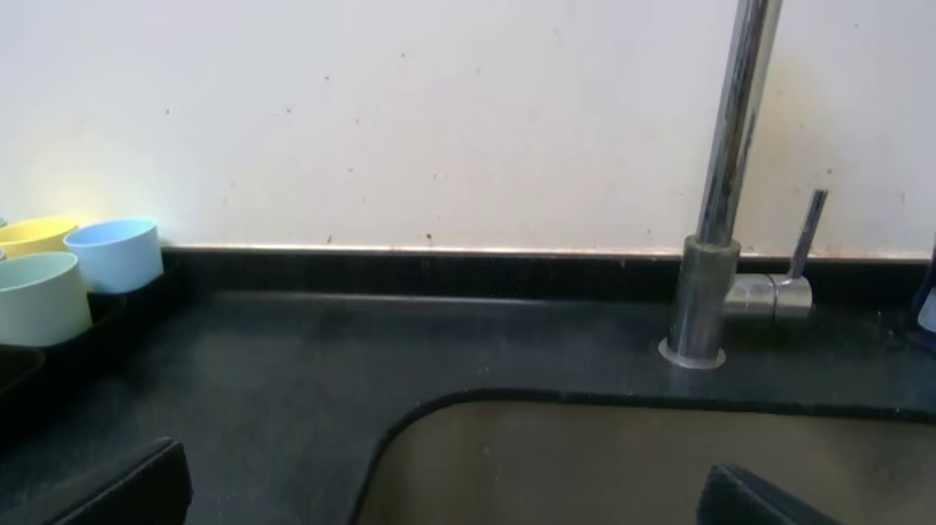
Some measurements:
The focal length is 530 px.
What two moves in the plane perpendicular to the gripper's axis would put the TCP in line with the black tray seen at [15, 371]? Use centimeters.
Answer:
Left: 32.2 centimetres / down: 15.7 centimetres
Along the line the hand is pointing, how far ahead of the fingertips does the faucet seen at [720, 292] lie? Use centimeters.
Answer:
26.8 centimetres
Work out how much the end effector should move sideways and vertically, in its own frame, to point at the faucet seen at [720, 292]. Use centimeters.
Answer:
Right: 19.4 centimetres / down: 10.1 centimetres
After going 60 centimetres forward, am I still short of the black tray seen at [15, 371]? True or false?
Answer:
False
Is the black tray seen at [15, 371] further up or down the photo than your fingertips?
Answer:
Up
